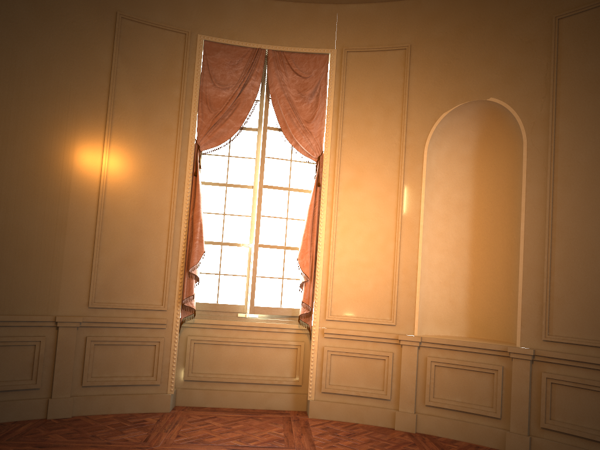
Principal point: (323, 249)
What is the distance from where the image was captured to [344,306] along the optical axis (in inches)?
204

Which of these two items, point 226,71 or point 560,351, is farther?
point 226,71

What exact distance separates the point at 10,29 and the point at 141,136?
1.34m

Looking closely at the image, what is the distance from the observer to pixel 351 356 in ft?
16.8

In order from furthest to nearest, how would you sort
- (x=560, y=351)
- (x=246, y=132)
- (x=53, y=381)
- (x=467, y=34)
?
1. (x=246, y=132)
2. (x=467, y=34)
3. (x=53, y=381)
4. (x=560, y=351)

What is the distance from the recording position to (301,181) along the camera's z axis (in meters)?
5.53

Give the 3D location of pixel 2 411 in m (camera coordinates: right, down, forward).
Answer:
(-2.67, 1.35, 4.32)

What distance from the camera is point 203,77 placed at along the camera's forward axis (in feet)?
17.3

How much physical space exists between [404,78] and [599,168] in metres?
2.06

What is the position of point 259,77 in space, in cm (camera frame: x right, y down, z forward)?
(-67, -178, 539)

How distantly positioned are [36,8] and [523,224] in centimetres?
466

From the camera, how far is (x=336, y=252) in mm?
5244

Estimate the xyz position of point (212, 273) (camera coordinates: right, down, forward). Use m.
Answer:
(-1.15, 0.25, 5.40)

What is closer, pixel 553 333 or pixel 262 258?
pixel 553 333

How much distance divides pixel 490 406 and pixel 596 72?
9.67 feet

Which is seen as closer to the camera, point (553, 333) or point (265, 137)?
point (553, 333)

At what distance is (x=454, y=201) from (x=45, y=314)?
3990 mm

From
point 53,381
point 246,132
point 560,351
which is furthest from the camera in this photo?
point 246,132

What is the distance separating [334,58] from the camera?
541cm

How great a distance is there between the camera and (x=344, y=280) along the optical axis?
17.1 feet

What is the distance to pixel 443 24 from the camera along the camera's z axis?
16.8 ft

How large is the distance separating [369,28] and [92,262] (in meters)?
3.59

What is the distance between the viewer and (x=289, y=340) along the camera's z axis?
214 inches
